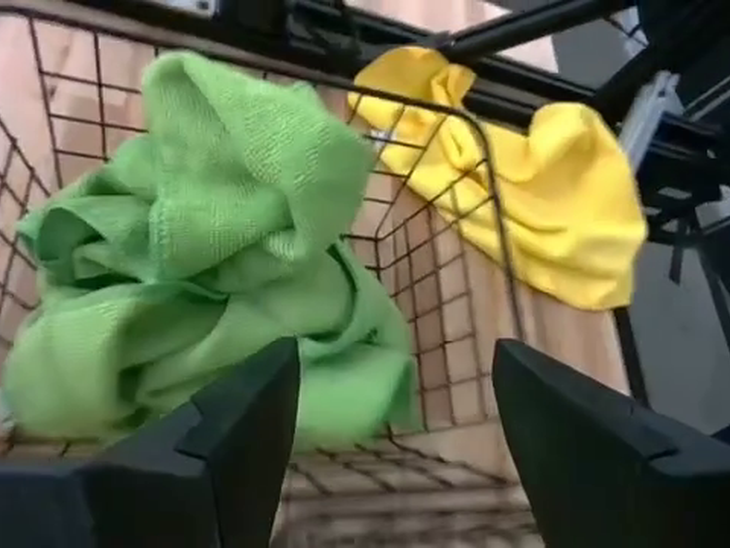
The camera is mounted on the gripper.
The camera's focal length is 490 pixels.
> Is point 625,180 nearer to the camera than point 189,381, or the other way round? Reply in plain English.
The nearer one is point 189,381.
> Which of point 37,166 or point 590,461 is the shorter distance from the camera? Reply in plain English.
I'd say point 590,461.
> Quick one: depth of point 450,148? Reply in plain English.
The depth is 17.7 in.
> Next: point 73,303 or point 370,114, which is closer to the camera? Reply in plain English.
Point 73,303, by the look of it.
> Estimate the distance that separates point 189,381 and point 37,166. Reply in plain English.
About 8.3 in, straight-line.
